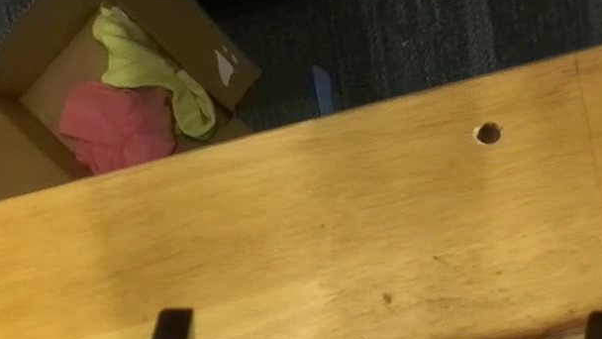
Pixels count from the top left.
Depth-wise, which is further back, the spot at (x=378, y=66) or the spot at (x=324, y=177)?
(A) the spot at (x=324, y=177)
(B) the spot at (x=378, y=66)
(B)
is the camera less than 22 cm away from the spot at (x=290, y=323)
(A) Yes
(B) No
(B)
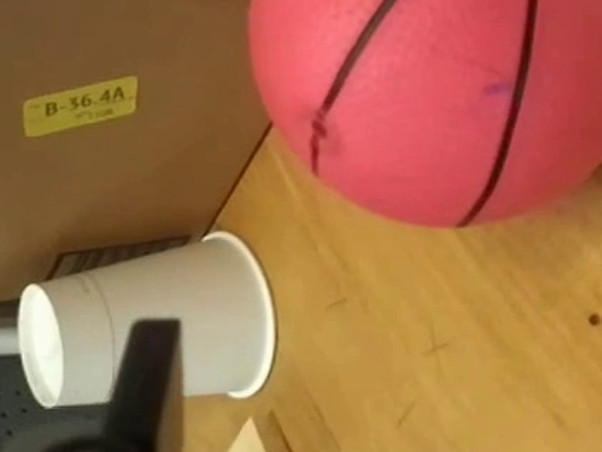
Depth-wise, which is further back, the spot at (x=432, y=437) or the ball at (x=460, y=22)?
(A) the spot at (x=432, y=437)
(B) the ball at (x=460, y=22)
(A)
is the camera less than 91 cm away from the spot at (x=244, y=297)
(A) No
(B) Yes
(B)
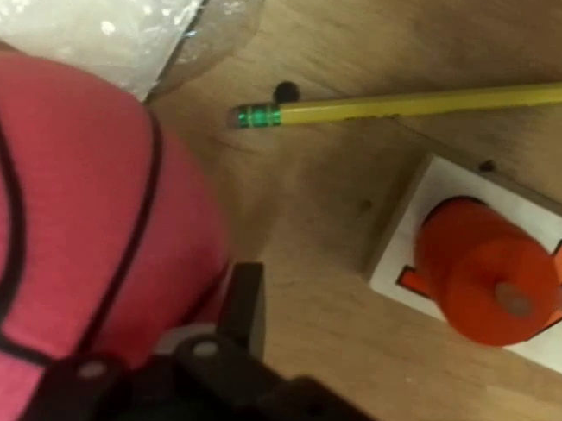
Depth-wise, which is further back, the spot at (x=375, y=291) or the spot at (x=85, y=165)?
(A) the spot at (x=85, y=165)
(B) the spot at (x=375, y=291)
(B)
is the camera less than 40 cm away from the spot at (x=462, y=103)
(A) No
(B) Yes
(B)
